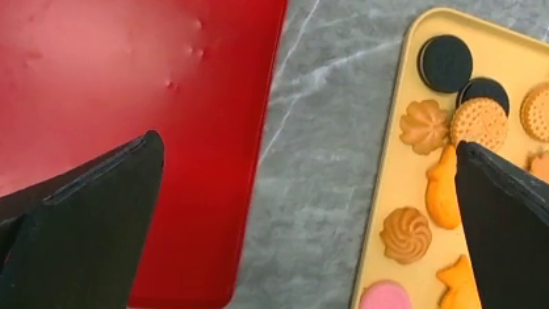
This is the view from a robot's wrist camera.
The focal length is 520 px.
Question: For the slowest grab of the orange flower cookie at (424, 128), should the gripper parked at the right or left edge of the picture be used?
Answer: left

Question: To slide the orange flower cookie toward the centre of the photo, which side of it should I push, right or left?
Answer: right

